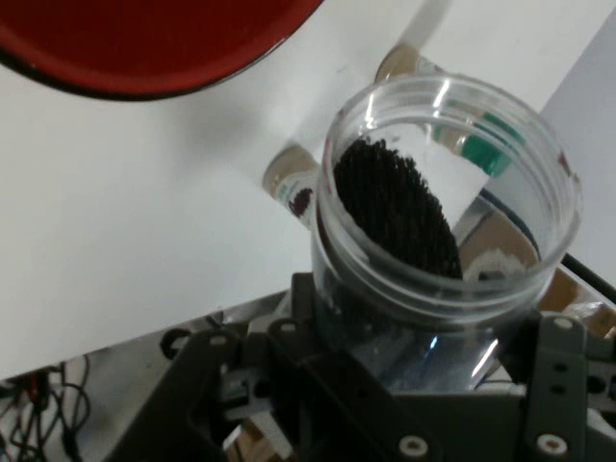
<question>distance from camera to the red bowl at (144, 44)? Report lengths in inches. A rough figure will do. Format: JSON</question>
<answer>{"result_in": 7}</answer>
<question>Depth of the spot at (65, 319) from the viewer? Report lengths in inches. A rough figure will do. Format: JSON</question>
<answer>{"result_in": 13}</answer>
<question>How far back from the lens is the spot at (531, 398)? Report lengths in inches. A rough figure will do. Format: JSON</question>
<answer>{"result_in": 4}</answer>
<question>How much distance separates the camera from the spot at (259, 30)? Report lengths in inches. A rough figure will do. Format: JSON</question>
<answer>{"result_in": 8}</answer>
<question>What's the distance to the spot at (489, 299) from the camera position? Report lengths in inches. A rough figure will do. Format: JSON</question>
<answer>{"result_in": 5}</answer>
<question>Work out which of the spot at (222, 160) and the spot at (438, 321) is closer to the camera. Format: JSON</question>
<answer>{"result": "spot at (438, 321)"}</answer>
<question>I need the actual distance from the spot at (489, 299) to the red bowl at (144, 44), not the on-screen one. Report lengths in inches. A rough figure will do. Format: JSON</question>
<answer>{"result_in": 5}</answer>
